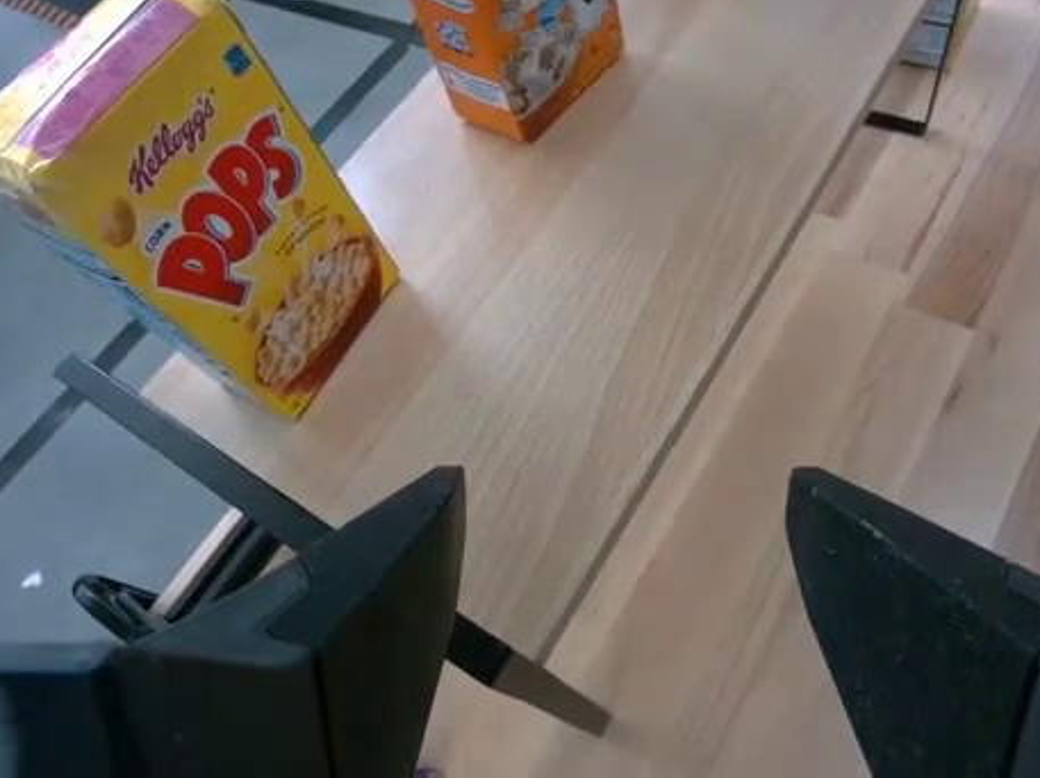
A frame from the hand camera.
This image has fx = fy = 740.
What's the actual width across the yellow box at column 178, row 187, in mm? Probably around 75 mm.
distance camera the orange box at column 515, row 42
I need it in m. About 0.279 m.
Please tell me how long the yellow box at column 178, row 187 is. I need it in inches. It's 5.0 in long.
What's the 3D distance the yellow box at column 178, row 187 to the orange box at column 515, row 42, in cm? Roughly 13.9 cm.
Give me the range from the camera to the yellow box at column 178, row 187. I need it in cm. Depth: 20.2 cm.
